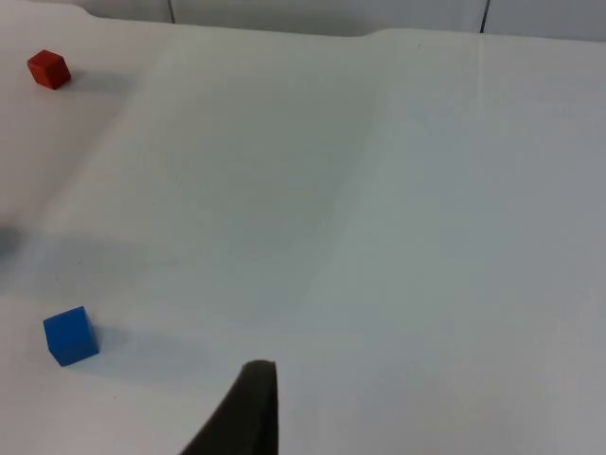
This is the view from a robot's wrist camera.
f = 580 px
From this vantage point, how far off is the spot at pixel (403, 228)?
Close to 20.1 in.
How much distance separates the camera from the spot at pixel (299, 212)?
20.7 in or so.
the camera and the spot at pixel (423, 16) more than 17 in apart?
yes
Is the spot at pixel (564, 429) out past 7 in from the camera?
yes
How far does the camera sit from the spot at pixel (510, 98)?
Somewhere near 24.7 in.
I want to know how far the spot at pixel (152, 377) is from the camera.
I'd say 16.6 in.
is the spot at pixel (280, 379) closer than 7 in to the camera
no
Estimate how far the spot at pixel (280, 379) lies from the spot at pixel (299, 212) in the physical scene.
~6.6 in
